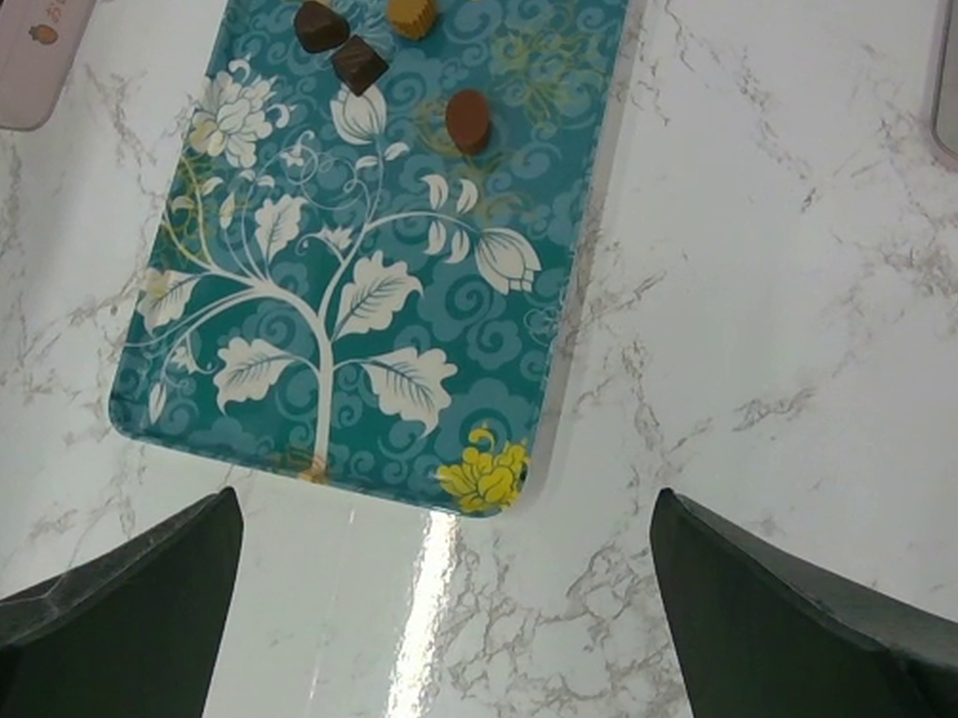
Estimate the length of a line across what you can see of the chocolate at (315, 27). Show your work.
Real size ≈ 3.3 cm
Edges: (295, 14), (339, 44)
Apparent size = √((339 - 295)² + (44 - 14)²) = 53 px
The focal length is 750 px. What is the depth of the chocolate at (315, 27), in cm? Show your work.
Distance = focal length · real size / apparent size = 750 · 3.3 / 53 = 46.7 cm
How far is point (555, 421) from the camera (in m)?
0.382
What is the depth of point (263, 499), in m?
0.425
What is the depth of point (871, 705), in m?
0.073
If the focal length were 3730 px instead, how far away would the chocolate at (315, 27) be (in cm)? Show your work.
Distance = focal length · real size / apparent size = 3730 · 3.3 / 53 = 232.2 cm
